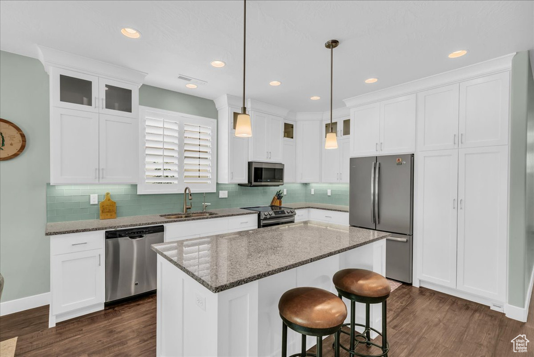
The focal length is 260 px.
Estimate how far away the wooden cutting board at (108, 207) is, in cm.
314.5
